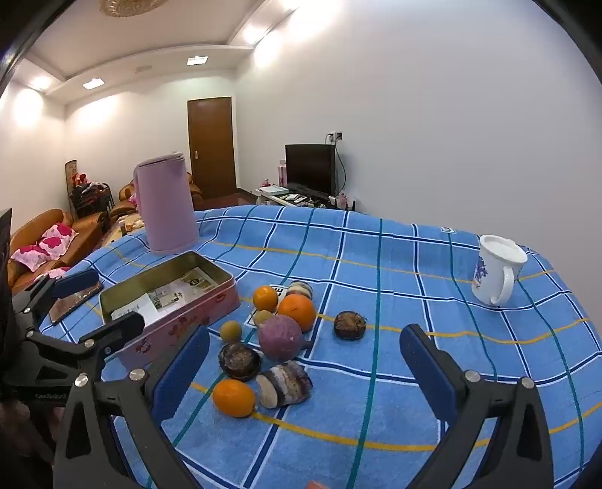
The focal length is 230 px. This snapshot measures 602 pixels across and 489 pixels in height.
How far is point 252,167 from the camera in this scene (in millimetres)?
3538

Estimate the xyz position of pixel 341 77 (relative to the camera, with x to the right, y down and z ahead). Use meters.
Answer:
(0.315, -1.530, 1.490)

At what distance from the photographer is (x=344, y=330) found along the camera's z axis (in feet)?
0.86

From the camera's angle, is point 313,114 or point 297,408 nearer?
point 297,408

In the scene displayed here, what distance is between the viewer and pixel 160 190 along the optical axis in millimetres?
418

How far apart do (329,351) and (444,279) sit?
0.892 ft

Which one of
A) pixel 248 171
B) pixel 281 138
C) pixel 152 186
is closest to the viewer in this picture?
pixel 152 186

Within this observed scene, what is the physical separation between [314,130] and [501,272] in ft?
7.12

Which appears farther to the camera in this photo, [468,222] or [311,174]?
[311,174]

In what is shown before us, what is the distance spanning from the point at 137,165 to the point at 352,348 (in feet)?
1.79

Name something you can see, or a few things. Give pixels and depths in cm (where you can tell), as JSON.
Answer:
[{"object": "similar chunk", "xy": [300, 290], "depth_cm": 30.6}, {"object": "purple round fruit", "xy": [280, 337], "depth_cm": 21.8}, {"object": "cut brownish chunk", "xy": [285, 384], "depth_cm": 18.0}, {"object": "blue checked cloth", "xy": [376, 395], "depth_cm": 19.3}, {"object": "tin", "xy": [226, 286], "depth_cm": 29.8}, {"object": "printed card", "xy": [278, 290]}]

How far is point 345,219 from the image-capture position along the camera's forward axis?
48.6 cm

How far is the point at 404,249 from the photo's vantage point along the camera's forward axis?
0.42 metres

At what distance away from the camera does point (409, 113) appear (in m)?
1.16

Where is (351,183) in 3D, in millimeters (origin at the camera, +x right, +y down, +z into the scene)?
(396, -626, 1828)

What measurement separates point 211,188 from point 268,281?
14.328 feet

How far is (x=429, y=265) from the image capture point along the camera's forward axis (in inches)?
15.81

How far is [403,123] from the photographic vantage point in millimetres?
1226
